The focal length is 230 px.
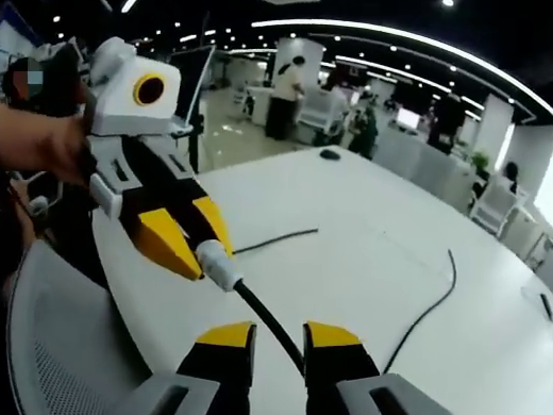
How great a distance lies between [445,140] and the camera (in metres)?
2.207

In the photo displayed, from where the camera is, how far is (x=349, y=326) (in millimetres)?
319

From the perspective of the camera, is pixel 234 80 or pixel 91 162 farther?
pixel 234 80

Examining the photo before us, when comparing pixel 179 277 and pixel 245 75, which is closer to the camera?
pixel 179 277

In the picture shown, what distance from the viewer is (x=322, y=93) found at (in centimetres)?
254.0

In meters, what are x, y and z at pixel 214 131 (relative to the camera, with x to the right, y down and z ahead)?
(-1.056, -1.308, 3.603)

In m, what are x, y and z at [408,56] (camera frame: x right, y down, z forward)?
(3.178, -3.615, 3.786)

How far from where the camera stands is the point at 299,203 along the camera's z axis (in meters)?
0.609

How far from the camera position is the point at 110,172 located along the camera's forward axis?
12.0 centimetres

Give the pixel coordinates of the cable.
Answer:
(272,324)

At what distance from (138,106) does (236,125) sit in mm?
4327

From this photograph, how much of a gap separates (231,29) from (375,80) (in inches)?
158.54

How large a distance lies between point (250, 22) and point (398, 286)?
20.022 ft

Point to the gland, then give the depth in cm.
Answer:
(216,263), 12.0 cm

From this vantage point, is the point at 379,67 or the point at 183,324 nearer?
the point at 183,324

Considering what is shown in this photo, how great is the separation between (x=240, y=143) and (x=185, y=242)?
3365 mm

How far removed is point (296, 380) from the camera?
0.768ft

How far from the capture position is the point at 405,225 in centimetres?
62.8

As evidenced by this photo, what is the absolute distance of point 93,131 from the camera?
4.88 inches
